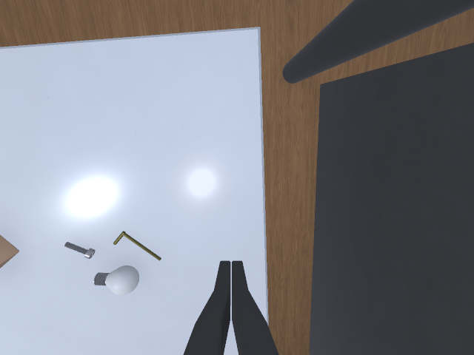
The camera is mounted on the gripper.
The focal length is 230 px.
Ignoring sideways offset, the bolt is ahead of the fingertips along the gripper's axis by 8.7 cm.
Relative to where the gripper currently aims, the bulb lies 10.6 cm to the left and 6.1 cm down.
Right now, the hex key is 13.3 cm from the gripper tips.
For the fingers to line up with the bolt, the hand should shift 14.9 cm to the left.
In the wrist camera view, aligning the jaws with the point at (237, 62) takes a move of 0.6 cm to the right and 12.8 cm up.
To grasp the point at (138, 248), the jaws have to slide left.
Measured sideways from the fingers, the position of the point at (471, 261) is 36.9 cm to the right.
